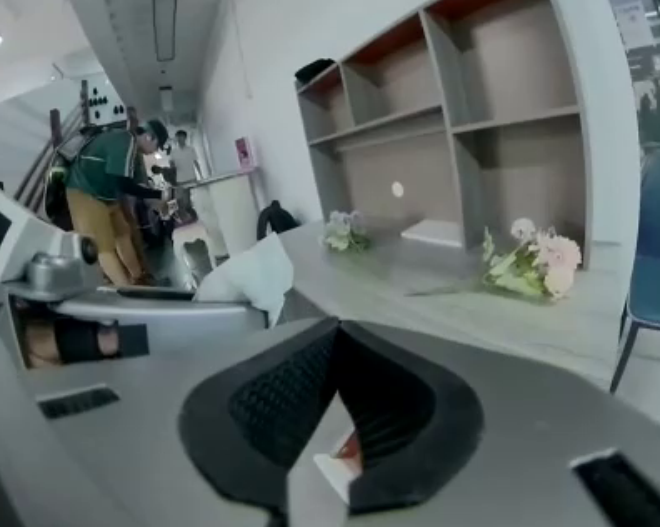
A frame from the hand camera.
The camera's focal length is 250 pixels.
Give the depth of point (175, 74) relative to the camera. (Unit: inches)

About 106.9 inches

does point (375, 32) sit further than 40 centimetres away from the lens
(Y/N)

Y

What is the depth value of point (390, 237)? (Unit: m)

About 0.721 metres

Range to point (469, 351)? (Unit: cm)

About 8.2 centimetres

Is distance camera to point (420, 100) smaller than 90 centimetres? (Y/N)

Y

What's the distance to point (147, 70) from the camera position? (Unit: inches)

About 92.9 inches

